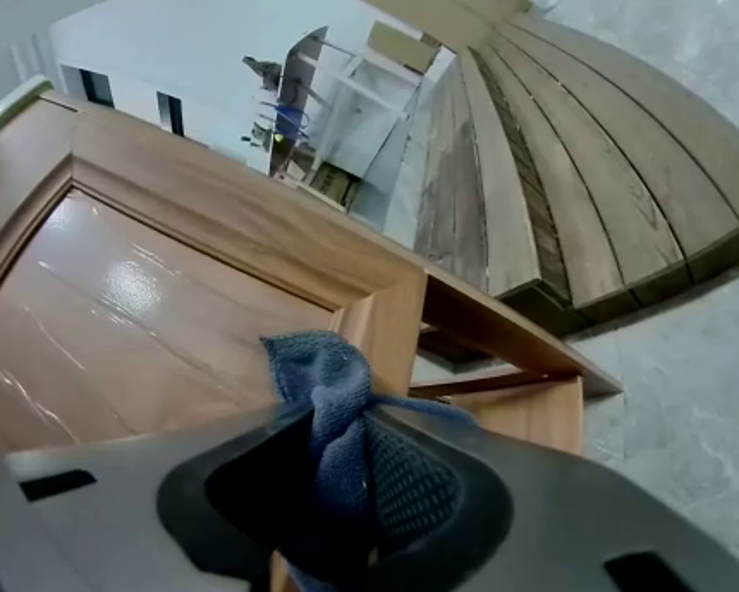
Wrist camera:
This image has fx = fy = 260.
- What's farther from the viewpoint: the surface at [198, 150] or the glossy door panel near [128, 312]?
Options: the surface at [198, 150] | the glossy door panel near [128, 312]
- the surface at [198, 150]
- Depth estimate for the cloth near [323, 382], please.
Options: 104 millimetres | 226 millimetres
- 104 millimetres
- In terms of distance from the camera, does the surface at [171, 436] exceed the surface at [537, 203]?
Options: No | Yes
- No
- For this image, determine the depth of the surface at [150, 205].
Options: 592 millimetres | 108 millimetres | 190 millimetres | 335 millimetres
- 108 millimetres
- distance from the cloth near [323, 382] to the surface at [537, 203]?
Options: 501 millimetres | 335 millimetres
- 501 millimetres
- How far is the surface at [550, 229] from where the picture was taken?
Options: 413 millimetres | 147 millimetres | 246 millimetres
- 413 millimetres
- Figure out whether the surface at [110, 322] or the surface at [440, 388] is nearer the camera.
Options: the surface at [440, 388] | the surface at [110, 322]
- the surface at [110, 322]
